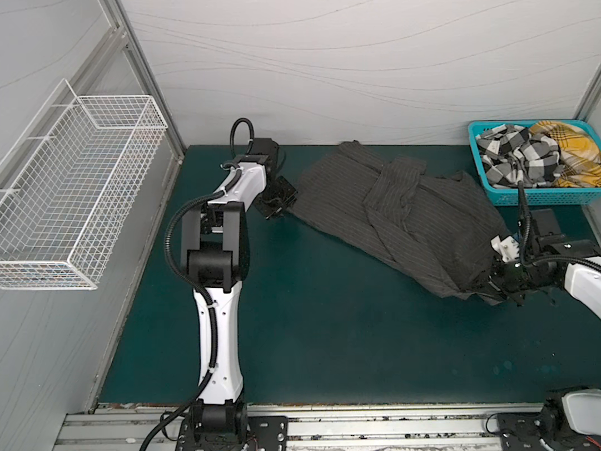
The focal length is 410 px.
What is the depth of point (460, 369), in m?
0.83
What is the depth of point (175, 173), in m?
1.25
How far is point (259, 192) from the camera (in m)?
0.81
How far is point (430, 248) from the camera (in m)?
1.00
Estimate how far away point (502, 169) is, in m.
1.09
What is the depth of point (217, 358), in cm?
63.8
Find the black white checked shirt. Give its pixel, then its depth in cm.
(513, 156), 111.7 cm
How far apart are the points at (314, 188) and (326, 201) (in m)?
0.07
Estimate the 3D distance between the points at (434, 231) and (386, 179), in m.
0.21
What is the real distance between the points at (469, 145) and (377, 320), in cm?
53.4
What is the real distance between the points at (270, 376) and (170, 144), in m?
0.76
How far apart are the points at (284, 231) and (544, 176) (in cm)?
70.2
